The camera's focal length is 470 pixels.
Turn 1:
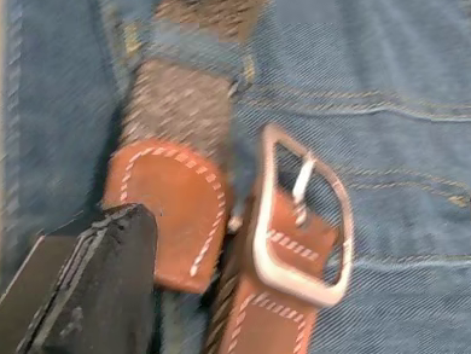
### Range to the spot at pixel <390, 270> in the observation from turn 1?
around 0.167m

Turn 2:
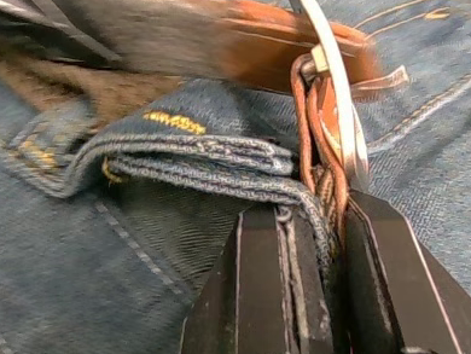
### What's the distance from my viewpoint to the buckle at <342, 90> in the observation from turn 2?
around 0.092m

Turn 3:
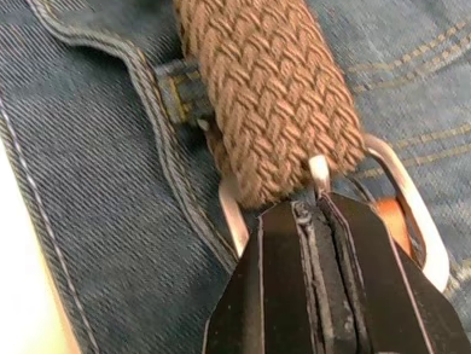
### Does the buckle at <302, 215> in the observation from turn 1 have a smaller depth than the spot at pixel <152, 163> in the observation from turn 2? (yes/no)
no

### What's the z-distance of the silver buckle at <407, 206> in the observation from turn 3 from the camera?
around 0.101m

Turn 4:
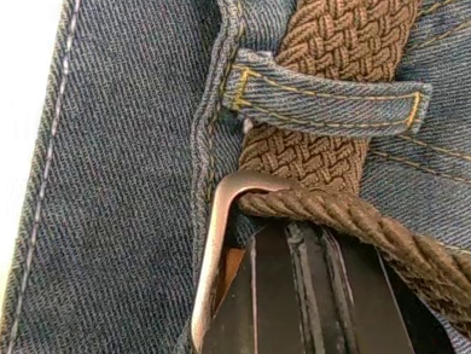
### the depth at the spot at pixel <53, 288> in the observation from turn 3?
around 0.121m

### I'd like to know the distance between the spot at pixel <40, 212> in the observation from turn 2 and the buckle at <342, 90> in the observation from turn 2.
around 0.079m

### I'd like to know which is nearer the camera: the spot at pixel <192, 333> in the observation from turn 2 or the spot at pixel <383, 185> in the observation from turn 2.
the spot at pixel <192, 333> in the observation from turn 2

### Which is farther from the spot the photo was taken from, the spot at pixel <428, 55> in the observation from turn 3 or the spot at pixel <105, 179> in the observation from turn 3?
the spot at pixel <428, 55> in the observation from turn 3

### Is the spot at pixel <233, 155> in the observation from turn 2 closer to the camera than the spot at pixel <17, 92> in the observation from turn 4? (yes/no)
yes

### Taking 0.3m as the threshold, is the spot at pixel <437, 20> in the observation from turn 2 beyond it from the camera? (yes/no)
no

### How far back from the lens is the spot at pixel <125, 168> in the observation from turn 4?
around 0.106m

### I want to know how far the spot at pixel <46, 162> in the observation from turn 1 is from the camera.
around 0.119m

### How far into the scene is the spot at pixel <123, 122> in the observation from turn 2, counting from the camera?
around 0.109m

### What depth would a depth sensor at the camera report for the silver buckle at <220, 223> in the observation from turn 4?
around 0.092m

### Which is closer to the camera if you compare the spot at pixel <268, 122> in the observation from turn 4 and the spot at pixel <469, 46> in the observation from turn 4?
the spot at pixel <268, 122> in the observation from turn 4

